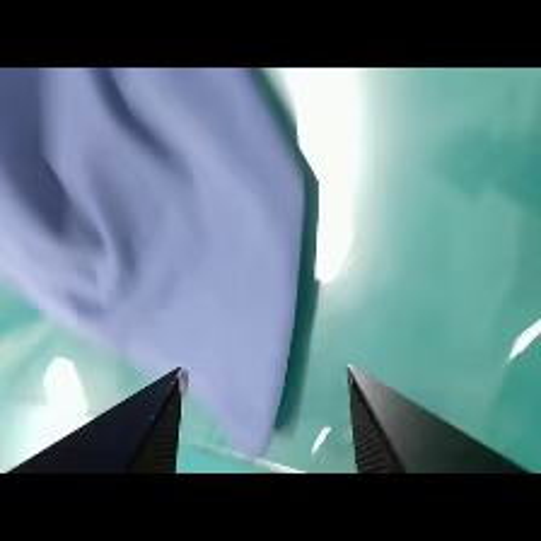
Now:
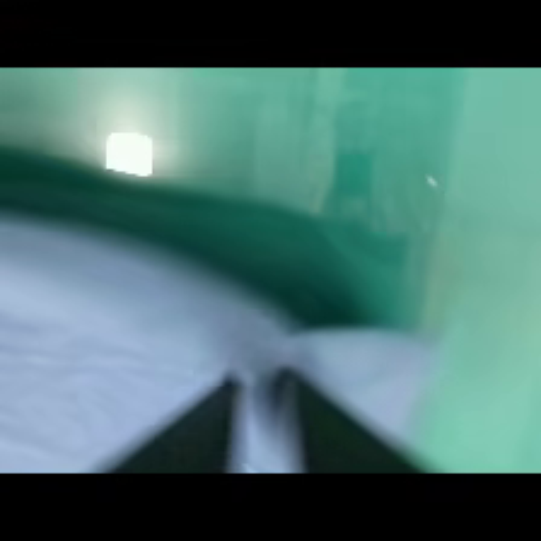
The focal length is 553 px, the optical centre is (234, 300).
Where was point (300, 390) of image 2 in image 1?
on the gripper
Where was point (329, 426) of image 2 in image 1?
on the gripper
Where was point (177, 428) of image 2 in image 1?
on the gripper
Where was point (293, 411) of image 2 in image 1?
on the gripper
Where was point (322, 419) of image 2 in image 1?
on the gripper
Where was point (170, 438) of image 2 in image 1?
on the gripper
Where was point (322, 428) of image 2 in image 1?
on the gripper
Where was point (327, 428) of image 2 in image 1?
on the gripper
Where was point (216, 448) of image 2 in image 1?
on the gripper
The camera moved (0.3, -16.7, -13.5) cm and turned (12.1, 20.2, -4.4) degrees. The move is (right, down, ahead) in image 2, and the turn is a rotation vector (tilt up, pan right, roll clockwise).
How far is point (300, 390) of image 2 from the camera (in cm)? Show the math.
In image 1: it moves with the camera, so can't triangulate
Estimated depth ≈ 14.5 cm
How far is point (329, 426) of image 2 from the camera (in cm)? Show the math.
In image 1: it moves with the camera, so can't triangulate
Estimated depth ≈ 12.2 cm
